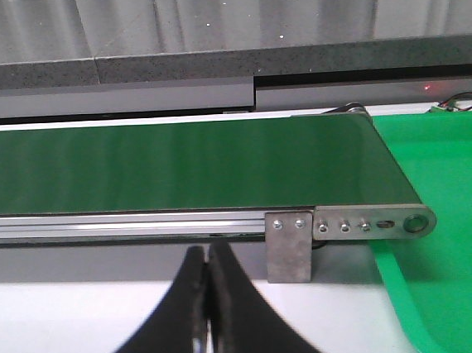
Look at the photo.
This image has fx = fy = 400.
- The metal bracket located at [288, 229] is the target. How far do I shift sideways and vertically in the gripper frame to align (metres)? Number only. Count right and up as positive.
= [0.058, -0.074]
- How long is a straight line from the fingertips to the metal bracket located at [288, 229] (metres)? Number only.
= 0.182
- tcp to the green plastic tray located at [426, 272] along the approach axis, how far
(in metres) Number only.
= 0.156
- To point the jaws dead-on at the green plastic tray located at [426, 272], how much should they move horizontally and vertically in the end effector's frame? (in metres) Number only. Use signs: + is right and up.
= [0.163, -0.111]
